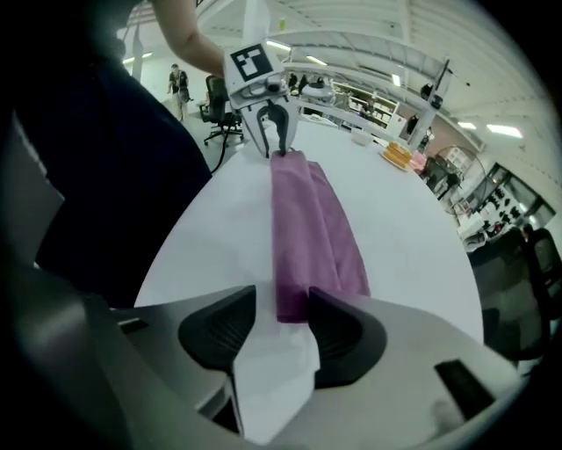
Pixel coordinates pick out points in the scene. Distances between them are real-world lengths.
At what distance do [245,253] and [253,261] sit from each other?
1.3 centimetres

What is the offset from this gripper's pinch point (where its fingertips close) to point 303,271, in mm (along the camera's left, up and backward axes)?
(-29, 2, -20)

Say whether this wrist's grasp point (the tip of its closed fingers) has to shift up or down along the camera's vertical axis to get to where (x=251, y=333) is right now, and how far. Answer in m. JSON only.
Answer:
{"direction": "down", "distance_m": 0.046}

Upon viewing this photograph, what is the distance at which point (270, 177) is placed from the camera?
0.227 meters

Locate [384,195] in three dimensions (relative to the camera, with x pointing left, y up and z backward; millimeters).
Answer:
(-227, 55, -248)

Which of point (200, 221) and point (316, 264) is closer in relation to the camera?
point (316, 264)

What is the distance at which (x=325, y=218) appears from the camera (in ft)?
0.573

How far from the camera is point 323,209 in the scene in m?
0.183

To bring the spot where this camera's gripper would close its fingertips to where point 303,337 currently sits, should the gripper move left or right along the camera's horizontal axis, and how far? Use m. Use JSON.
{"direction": "right", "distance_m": 0.027}

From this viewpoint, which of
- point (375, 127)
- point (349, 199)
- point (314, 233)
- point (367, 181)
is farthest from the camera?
point (375, 127)

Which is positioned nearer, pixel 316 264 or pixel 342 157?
pixel 316 264

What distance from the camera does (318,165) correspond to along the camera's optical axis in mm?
256

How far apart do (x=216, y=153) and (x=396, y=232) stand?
2.152 meters

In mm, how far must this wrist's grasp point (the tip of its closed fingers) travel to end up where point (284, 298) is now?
30

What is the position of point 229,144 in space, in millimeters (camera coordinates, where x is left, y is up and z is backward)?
(869, 1270, -1957)

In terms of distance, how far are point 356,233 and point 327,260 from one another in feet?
0.236

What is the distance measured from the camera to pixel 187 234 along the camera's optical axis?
0.469 feet

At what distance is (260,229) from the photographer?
160 millimetres

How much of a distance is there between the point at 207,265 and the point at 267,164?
21.0 cm

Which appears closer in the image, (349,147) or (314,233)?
(314,233)

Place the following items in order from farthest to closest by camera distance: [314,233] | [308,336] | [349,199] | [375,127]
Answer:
[375,127] → [349,199] → [314,233] → [308,336]

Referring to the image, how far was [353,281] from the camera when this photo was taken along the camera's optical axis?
12.6cm

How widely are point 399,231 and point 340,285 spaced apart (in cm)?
16.7

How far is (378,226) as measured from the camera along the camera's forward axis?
0.614 ft

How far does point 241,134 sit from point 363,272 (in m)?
2.816

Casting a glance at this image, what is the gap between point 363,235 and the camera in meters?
0.172

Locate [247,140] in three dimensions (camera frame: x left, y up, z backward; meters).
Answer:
(0.611, 1.430, -2.109)
